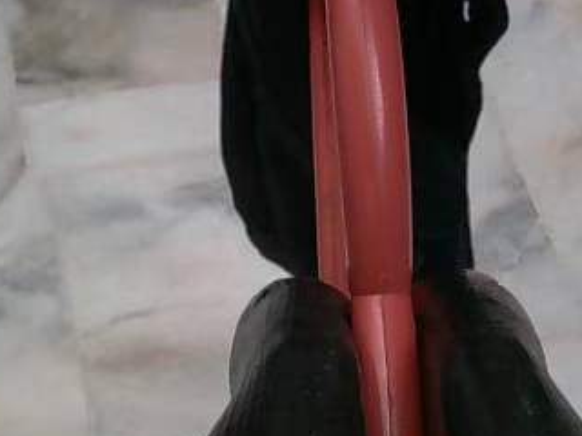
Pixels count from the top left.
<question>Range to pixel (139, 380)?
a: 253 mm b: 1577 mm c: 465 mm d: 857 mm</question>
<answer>d</answer>
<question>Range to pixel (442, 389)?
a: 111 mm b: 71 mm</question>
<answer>b</answer>
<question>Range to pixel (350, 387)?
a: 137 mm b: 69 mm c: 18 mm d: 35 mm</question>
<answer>b</answer>
